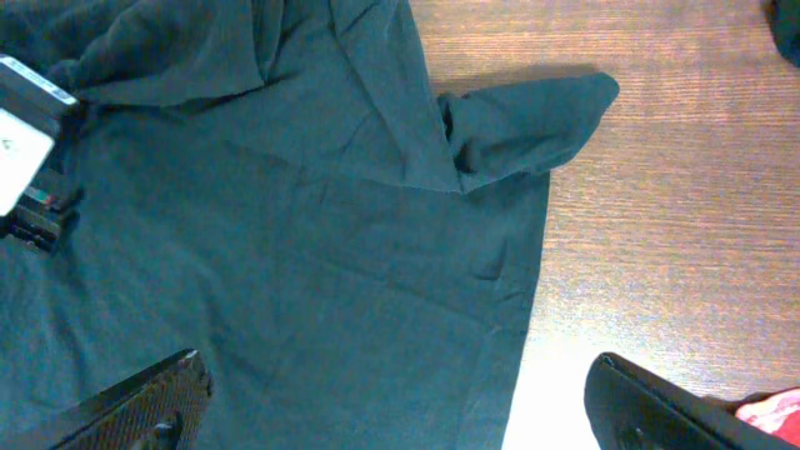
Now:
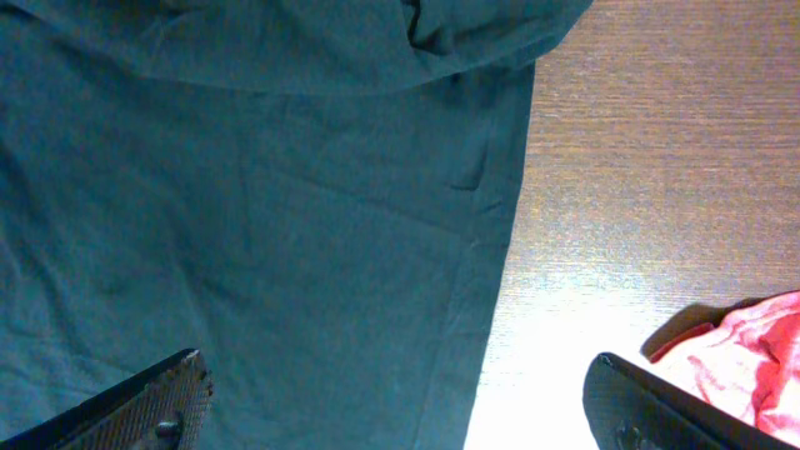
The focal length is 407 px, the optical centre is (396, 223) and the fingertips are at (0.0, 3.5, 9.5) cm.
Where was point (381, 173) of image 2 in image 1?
[408, 261]
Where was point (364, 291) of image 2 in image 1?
[387, 373]
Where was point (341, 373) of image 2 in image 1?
out of view
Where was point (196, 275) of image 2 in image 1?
[224, 352]
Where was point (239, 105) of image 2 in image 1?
[281, 194]
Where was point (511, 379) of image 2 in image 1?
out of view
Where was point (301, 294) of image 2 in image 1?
[325, 374]
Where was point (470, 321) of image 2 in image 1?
[490, 406]
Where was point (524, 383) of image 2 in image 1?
out of view
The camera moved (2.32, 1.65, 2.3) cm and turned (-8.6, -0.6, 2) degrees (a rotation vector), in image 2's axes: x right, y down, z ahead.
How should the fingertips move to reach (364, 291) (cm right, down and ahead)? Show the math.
Same point in image 1: (387, 373)
Lens distortion: small
Without the rotation = (387, 373) rotated by (8.6, 0.6, -2) degrees = (396, 307)
Disparity in x = 396 − 364 = 32 px
Pixels from centre = 396 − 396 = 0 px
Depth = (focal length × move right − pixels from centre × move ahead) / disparity = (407 × 2.32 − 0 × 2.3) / 32 = (944.24 − 0) / 32 = 944.24 / 32 = 29.5 cm
Right of the camera = (x − centre x) × depth / focal length = (364 − 396) × 29.5 / 407 = -2.3 cm
Down from the camera = (y − centre y) × depth / focal length = (291 − 223) × 29.5 / 407 = 4.9 cm
From the fingertips = (right, down, depth) − fingertips = (-2.3, 4.9, 29.5) − (0.0, 3.5, 9.5) = (-2.3, 1.4, 20.0) cm
Is that point where the fingertips would close? no
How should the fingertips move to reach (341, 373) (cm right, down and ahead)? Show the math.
Same point in image 1: out of view, so can't triangulate
Depth by eye ≈ 30.3 cm
Right of the camera = (x − centre x) × depth / focal length = (341 − 396) × 30.3 / 407 = -4.1 cm
Down from the camera = (y − centre y) × depth / focal length = (373 − 223) × 30.3 / 407 = 11.2 cm
From the fingertips = (right, down, depth) − fingertips = (-4.1, 11.2, 30.3) − (0.0, 3.5, 9.5) = (-4.1, 7.7, 20.8) cm
Is that point where the fingertips would close? no
